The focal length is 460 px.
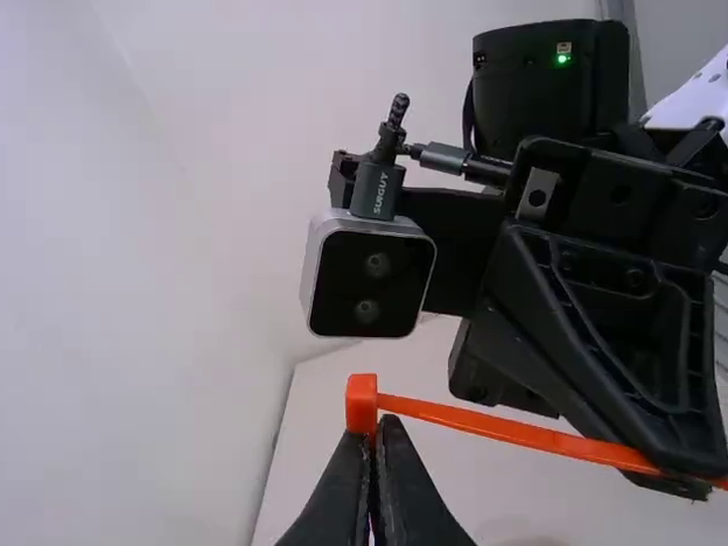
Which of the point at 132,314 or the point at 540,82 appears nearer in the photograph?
the point at 540,82

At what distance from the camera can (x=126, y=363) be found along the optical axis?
57.1 centimetres

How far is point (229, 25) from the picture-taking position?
2.567ft

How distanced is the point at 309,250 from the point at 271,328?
0.89 meters

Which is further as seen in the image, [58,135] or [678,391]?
[58,135]

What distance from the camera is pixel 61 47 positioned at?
27.03 inches

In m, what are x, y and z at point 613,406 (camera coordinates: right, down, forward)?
(0.054, 0.029, 0.096)

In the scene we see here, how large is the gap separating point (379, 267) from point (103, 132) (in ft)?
2.35

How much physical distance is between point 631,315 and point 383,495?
0.346ft

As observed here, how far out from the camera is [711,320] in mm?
121

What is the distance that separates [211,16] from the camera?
778 mm

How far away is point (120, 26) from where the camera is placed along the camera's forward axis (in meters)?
0.79

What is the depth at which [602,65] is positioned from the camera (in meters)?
0.21

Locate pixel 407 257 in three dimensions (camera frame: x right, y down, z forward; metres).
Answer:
(0.015, -0.005, 0.157)

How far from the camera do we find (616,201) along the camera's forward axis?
0.15 metres

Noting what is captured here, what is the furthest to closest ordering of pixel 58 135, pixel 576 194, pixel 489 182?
pixel 58 135 > pixel 489 182 > pixel 576 194

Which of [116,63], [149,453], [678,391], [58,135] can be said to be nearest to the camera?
[678,391]

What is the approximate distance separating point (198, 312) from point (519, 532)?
1.881ft

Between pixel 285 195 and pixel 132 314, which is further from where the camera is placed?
pixel 285 195

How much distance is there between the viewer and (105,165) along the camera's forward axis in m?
0.68

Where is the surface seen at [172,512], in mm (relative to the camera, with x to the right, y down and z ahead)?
(-231, 289, 544)

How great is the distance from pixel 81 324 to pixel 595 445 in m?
0.58

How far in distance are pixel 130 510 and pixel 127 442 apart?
72 mm
